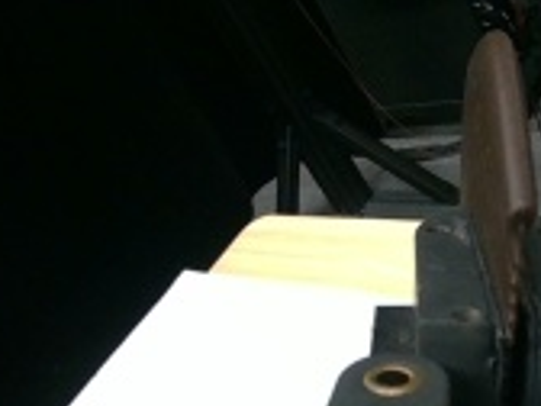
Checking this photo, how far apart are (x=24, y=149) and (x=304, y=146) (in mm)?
585

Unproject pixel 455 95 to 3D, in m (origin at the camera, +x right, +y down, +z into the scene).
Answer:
(0.466, -0.273, 1.721)

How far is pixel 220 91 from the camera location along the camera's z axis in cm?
169.5

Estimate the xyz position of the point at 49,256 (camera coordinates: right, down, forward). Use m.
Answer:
(-0.392, 0.100, 1.406)

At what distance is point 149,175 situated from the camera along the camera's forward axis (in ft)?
5.14

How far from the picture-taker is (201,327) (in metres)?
0.60

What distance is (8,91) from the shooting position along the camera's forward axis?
1.35 metres

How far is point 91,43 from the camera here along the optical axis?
1464 mm

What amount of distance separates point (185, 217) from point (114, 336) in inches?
11.81

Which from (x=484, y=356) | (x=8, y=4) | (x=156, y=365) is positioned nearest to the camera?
(x=484, y=356)

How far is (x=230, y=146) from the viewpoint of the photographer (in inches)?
68.78

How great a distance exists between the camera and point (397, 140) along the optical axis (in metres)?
1.87

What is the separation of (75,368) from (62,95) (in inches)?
20.41

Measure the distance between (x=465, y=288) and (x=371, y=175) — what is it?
1.81 meters

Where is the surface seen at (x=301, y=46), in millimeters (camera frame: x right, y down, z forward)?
(75, -346, 1590)

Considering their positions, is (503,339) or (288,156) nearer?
(503,339)

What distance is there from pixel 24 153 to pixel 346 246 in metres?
0.91

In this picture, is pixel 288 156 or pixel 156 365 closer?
pixel 156 365

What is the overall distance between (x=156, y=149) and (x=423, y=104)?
66.8cm

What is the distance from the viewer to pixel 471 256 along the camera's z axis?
0.317ft

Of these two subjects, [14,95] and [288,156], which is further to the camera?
[288,156]

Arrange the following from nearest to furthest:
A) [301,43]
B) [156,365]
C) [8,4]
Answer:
[156,365] < [8,4] < [301,43]

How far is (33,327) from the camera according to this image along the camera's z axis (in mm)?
1381
